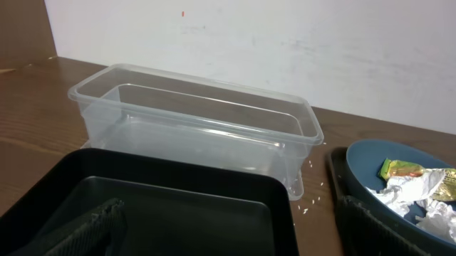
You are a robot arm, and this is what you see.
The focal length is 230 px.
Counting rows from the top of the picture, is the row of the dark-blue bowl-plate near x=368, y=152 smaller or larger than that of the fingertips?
Smaller.
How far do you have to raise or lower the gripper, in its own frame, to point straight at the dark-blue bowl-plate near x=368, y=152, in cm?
14.2 cm down.
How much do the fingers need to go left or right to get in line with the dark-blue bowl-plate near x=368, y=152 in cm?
24.1 cm to the right.
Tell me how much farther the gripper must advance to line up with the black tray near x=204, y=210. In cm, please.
14.0 cm.
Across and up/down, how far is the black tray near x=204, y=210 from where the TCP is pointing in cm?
3.0 cm to the left, 14.4 cm down.
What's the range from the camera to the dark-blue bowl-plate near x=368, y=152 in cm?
40.0 cm.
